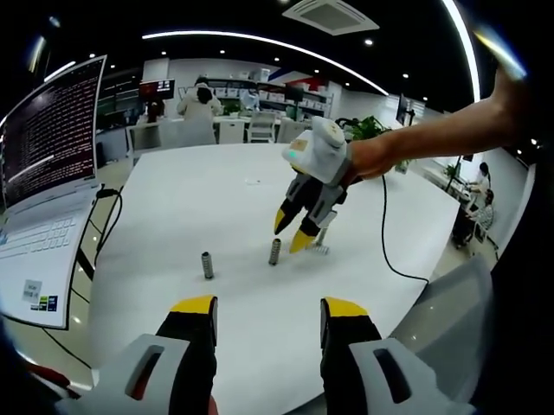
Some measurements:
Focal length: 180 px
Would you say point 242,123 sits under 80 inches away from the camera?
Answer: No
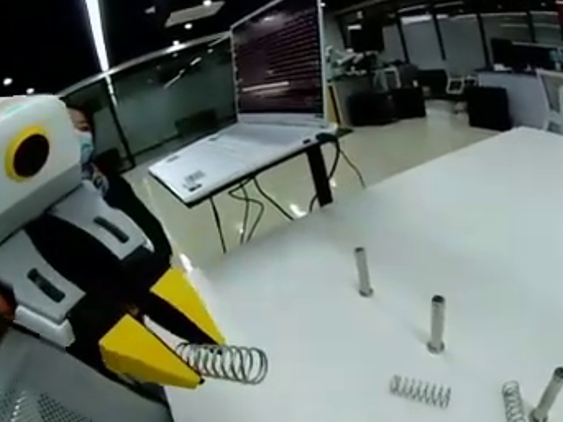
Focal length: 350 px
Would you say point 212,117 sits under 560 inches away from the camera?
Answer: Yes
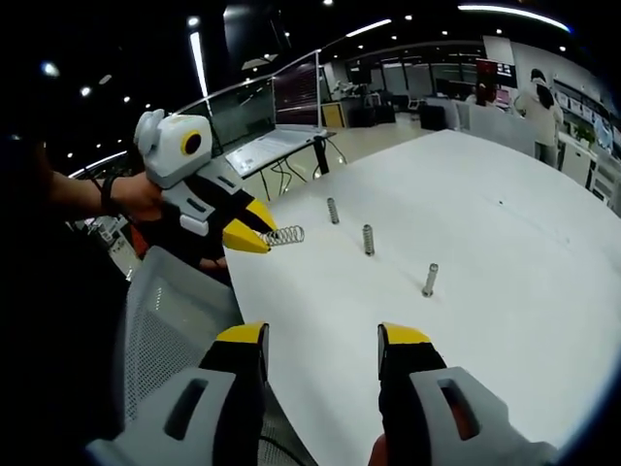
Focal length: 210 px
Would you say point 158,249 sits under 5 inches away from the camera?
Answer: No
